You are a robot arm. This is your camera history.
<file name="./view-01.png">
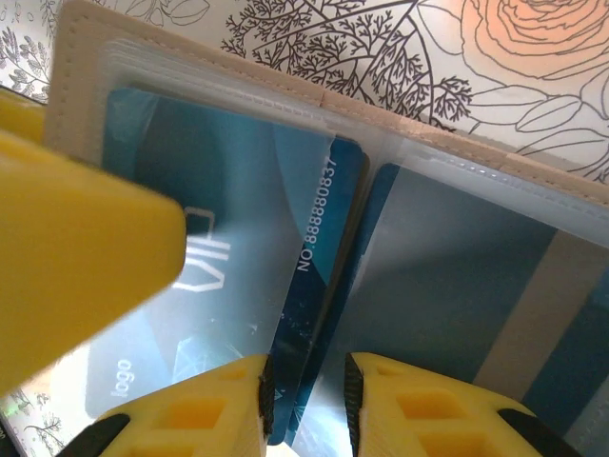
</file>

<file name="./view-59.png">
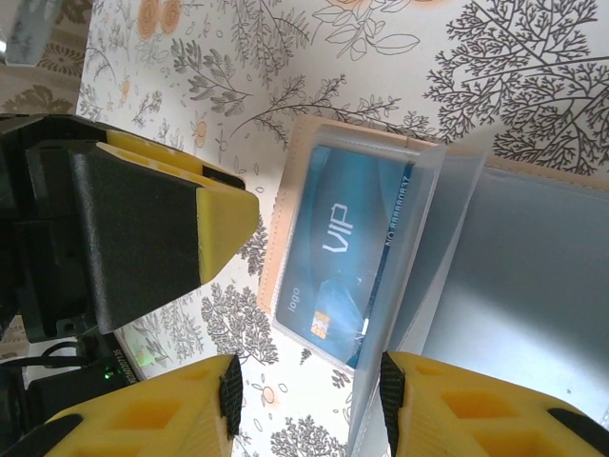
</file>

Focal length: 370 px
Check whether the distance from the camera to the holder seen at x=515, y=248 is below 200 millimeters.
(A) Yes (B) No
A
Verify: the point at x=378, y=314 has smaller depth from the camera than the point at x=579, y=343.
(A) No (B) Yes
A
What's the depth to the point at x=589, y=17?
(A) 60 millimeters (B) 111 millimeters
B
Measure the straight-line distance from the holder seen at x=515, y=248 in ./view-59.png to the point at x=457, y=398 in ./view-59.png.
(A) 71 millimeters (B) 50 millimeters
A
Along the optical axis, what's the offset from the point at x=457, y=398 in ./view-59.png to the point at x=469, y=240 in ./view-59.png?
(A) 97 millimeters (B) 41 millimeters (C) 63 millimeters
C
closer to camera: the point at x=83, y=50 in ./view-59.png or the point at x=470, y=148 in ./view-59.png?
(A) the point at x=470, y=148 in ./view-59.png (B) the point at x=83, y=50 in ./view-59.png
A
